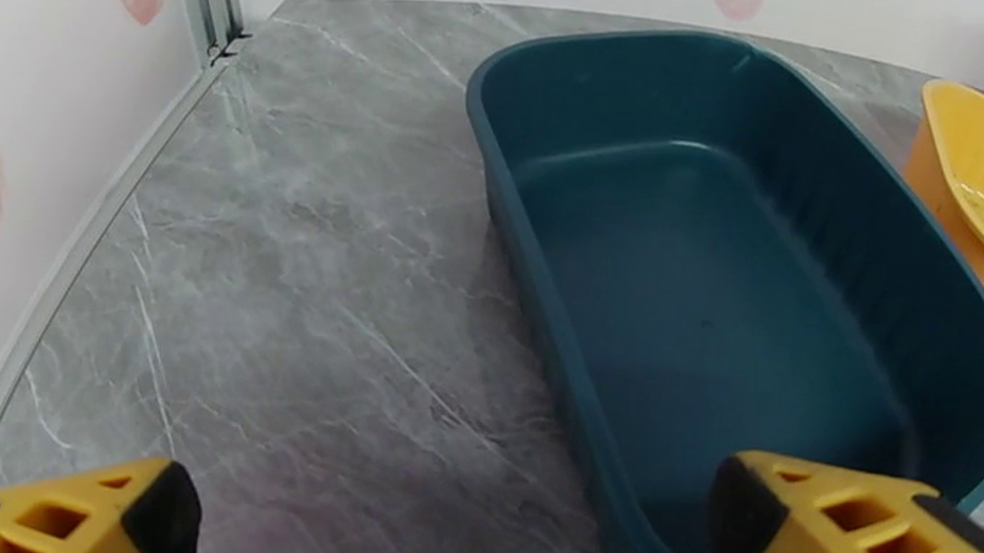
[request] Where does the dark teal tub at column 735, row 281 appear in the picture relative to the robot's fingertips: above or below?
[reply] Above.
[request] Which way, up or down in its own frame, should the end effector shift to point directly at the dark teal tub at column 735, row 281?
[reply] Down.
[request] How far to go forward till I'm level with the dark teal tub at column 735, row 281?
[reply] 136 millimeters.
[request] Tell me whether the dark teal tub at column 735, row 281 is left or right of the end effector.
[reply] Right.
